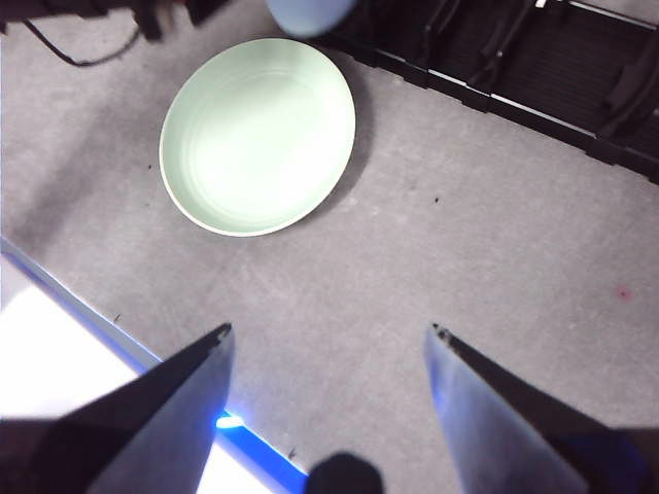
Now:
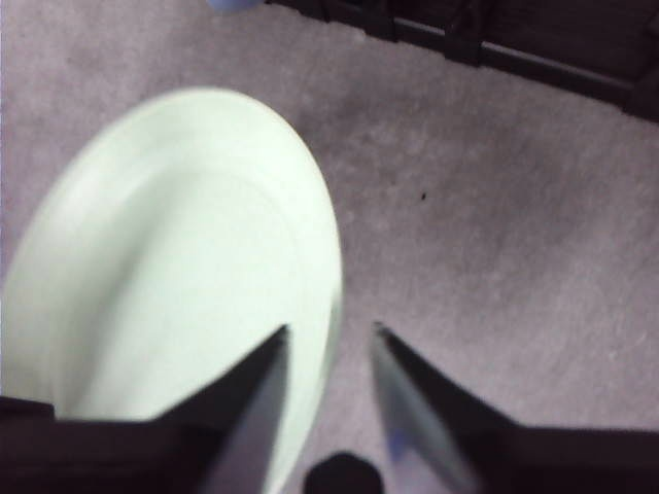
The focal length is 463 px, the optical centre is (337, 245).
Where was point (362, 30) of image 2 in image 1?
[401, 76]
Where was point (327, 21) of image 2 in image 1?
[374, 67]
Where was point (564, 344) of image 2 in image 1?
[537, 317]
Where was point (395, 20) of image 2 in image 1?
[429, 71]
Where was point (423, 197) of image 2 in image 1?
[436, 200]
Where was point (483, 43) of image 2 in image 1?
[492, 95]
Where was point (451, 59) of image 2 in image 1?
[466, 105]
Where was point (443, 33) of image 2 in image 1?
[464, 84]
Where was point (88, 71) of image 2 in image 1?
[163, 76]
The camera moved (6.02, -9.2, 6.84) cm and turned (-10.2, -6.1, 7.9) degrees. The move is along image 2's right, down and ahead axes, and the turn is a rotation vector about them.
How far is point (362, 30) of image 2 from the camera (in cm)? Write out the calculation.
In image 1: (401, 76)
Lens distortion: small
With the camera's turn undone = (401, 76) rotated by (10.2, 6.1, -7.9) degrees = (427, -41)
Shift in y = -41 - 30 = -71 px
Pixels from centre = -41 - 245 = -286 px
Depth = (focal length × move down - pixels from centre × move ahead) / shift = (463 × (-9.2) - (-286) × 6.84) / (-71) = (-4259.6 - (-1956.24)) / (-71) = -2303.36 / (-71) = 32.4 cm
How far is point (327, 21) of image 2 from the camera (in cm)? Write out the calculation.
In image 1: (374, 67)
Lens distortion: small
With the camera's turn undone = (374, 67) rotated by (10.2, 6.1, -7.9) degrees = (396, -46)
Shift in x = 396 - 327 = 69 px
Pixels from centre = 396 - 337 = 59 px
Depth = (focal length × move right - pixels from centre × move ahead) / shift = (463 × 6.02 - 59 × 6.84) / 69 = (2787.26 - 403.56) / 69 = 2383.7 / 69 = 34.5 cm
